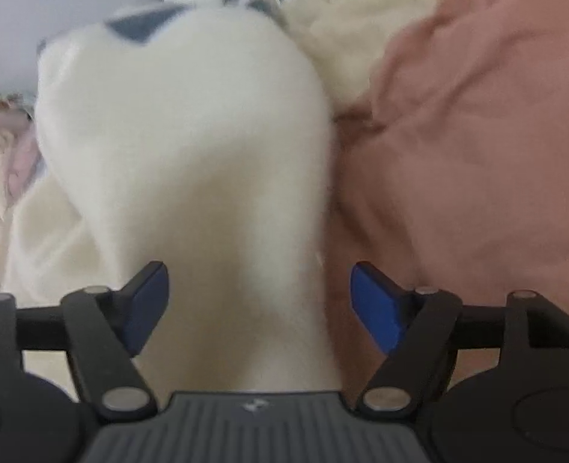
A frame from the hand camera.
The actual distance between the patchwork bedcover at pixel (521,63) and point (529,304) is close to 12.7 centimetres.
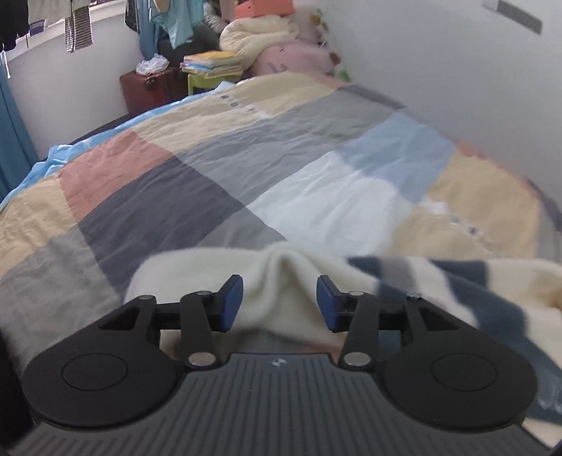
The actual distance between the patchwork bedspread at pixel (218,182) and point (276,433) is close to 34.0 centimetres.
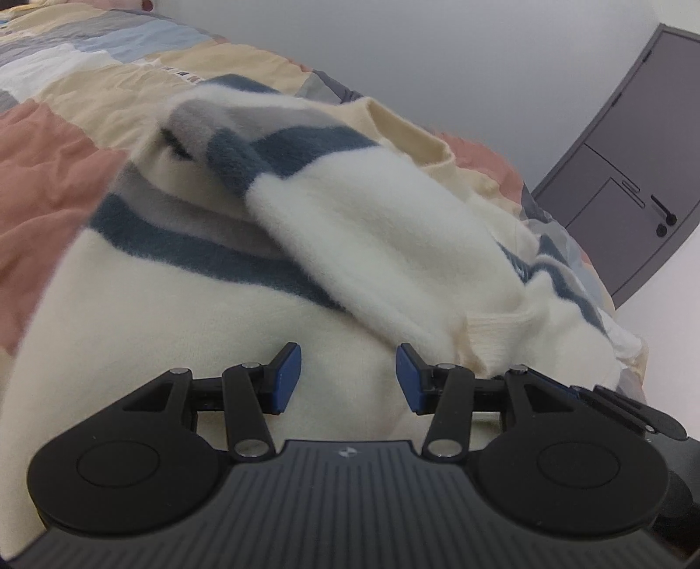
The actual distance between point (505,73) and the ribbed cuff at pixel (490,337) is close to 165.4 centimetres.
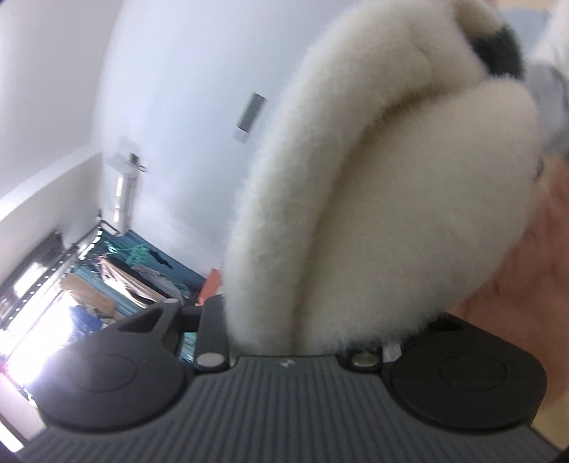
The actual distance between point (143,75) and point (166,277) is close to 158.1 centimetres.
